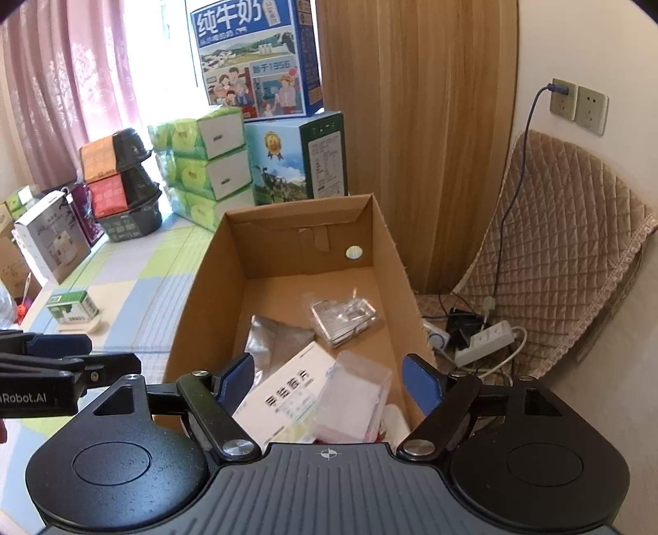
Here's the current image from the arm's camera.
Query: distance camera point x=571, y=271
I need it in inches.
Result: about 18.0 in
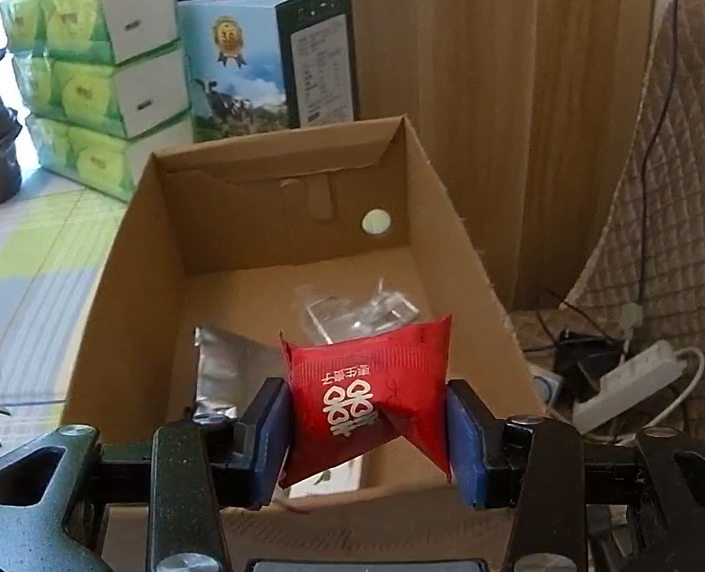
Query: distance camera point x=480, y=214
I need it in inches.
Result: about 37.4 in
